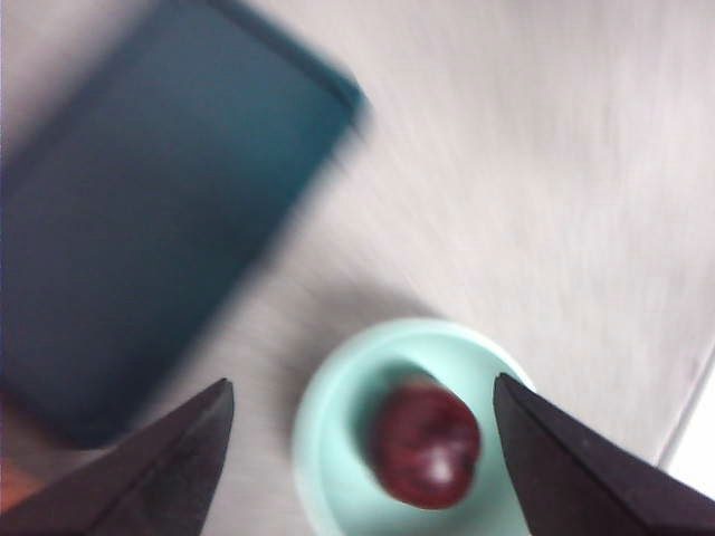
> How much distance separates the camera from the bowl at (336,424)? In m, please.
0.285 metres
> How much distance separates the camera from the spot at pixel (199,61)? In m, please.
0.319 metres
> How much distance separates the camera from the spot at pixel (657,27)? In m, please.
0.362 metres
> How much distance separates the camera from the spot at pixel (612,365)? In m, please.
0.311 metres
